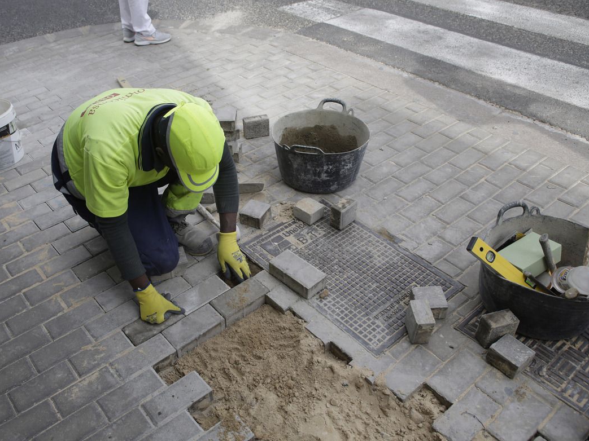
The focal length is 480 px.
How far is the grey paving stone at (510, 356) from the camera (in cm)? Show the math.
Edge pixels: (492, 343), (525, 368)
Actual size ≈ 25.4 cm
Size in the image = √((525 − 492)² + (368 − 343)²) = 41 px
Depth = focal length × actual size ÷ size in the image = 480 × 25.4 ÷ 41 = 297.4 cm
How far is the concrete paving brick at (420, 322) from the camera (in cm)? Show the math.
Edge pixels: (420, 299), (420, 344)
Actual size ≈ 29.2 cm
Size in the image = 344 − 299 = 45 px
Depth = focal length × actual size ÷ size in the image = 480 × 29.2 ÷ 45 = 311.5 cm
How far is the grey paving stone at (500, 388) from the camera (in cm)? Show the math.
Edge pixels: (484, 374), (513, 395)
Actual size ≈ 21.7 cm
Size in the image = √((513 − 484)² + (395 − 374)²) = 36 px
Depth = focal length × actual size ÷ size in the image = 480 × 21.7 ÷ 36 = 289.3 cm
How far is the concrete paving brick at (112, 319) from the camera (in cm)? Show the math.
Edge pixels: (89, 333), (135, 303)
Actual size ≈ 38.9 cm
Size in the image = √((135 − 89)² + (333 − 303)²) = 55 px
Depth = focal length × actual size ÷ size in the image = 480 × 38.9 ÷ 55 = 339.5 cm
